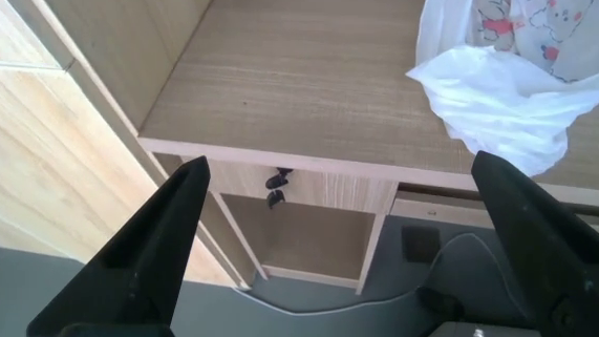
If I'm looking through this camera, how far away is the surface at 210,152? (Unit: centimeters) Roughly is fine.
~41 cm.
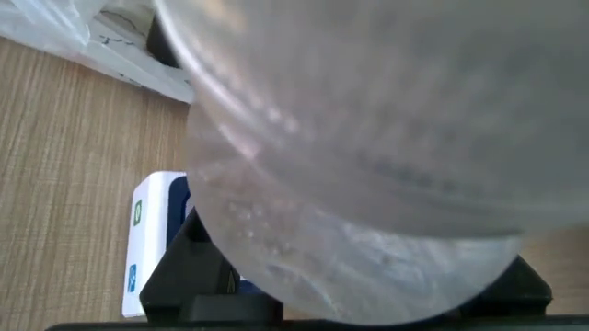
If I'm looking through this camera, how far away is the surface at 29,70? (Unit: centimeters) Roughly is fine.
~23 cm.
